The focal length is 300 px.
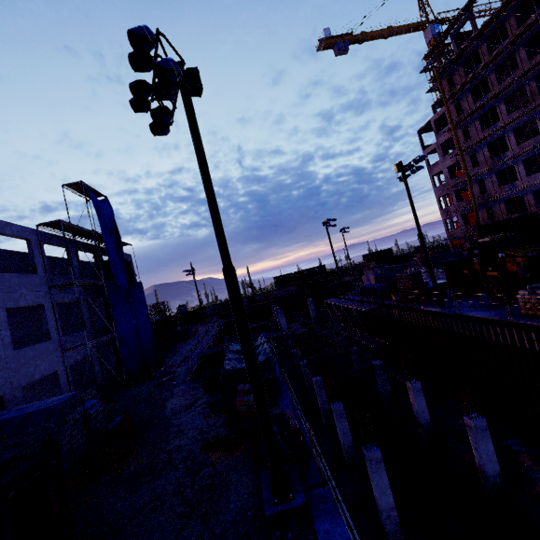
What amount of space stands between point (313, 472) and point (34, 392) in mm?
21570

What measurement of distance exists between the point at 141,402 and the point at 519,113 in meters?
49.5

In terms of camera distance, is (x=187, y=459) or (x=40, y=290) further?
(x=40, y=290)

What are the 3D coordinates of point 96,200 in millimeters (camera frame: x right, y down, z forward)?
(-13927, -5557, 23271)

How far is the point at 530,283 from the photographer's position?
17544mm

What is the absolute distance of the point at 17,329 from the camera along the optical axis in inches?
788

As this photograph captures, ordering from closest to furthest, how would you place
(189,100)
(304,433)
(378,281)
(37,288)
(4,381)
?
(189,100), (304,433), (4,381), (37,288), (378,281)

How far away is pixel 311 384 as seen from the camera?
28.3 m

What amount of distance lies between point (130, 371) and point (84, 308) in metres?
5.89

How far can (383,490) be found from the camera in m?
13.4

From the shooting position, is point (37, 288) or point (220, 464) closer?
point (220, 464)

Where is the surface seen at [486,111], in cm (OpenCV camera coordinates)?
(2886, -2126, 4043)

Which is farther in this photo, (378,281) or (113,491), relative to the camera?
(378,281)

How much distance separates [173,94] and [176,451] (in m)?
11.7

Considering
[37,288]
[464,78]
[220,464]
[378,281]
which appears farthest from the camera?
[464,78]

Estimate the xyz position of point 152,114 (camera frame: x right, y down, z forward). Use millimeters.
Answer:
(-3278, -4343, 8070)

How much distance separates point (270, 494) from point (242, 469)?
64.1 inches

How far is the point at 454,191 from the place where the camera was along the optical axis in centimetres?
4950

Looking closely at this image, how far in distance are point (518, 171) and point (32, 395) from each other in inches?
2167

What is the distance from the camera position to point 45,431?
1052cm

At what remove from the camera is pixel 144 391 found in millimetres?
19667

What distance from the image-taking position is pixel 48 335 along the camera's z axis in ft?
56.9

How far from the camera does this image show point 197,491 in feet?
27.8
